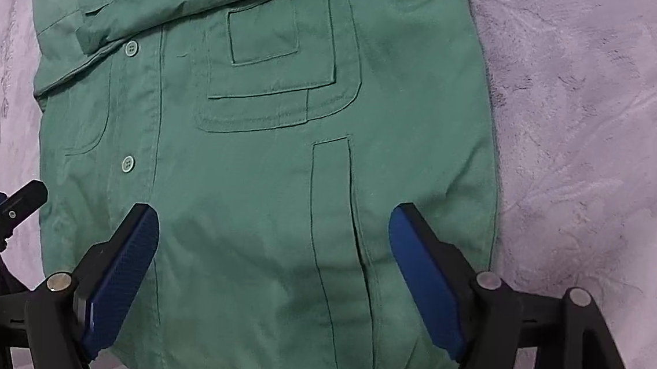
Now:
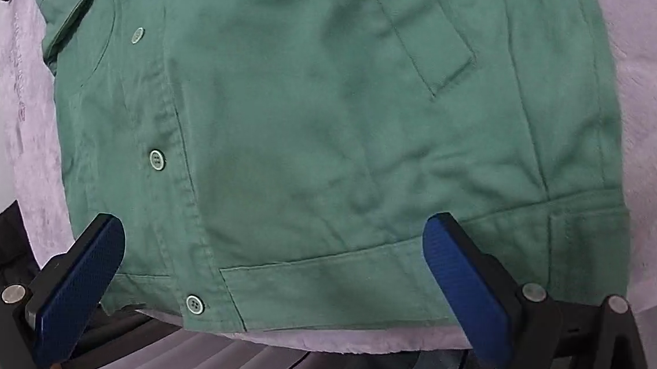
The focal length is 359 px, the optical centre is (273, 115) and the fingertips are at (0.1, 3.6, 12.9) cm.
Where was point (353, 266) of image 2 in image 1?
out of view
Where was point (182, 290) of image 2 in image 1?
out of view
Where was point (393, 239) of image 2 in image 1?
out of view
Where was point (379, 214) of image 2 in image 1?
out of view
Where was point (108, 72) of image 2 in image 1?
[96, 170]
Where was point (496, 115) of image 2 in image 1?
out of view
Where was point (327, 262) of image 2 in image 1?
out of view
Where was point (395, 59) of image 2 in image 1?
[324, 343]
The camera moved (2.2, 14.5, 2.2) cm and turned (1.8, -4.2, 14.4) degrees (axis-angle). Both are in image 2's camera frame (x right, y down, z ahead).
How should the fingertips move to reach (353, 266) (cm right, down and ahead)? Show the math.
Match in image 1: out of view, so can't triangulate
Estimated depth ≈ 15.2 cm
Right of the camera ≈ 3.7 cm
Down from the camera ≈ 7.0 cm
From the fingertips = (right, down, depth) - fingertips = (3.7, 7.0, 15.2) - (0.1, 3.6, 12.9) = (3.6, 3.4, 2.3) cm
Between the fingers? no
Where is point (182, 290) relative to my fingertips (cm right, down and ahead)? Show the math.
Match in image 1: out of view, so can't triangulate
Estimated depth ≈ 23.6 cm
Right of the camera ≈ -6.8 cm
Down from the camera ≈ 12.9 cm
From the fingertips = (right, down, depth) - fingertips = (-6.8, 12.9, 23.6) - (0.1, 3.6, 12.9) = (-6.9, 9.3, 10.7) cm
Between the fingers? no
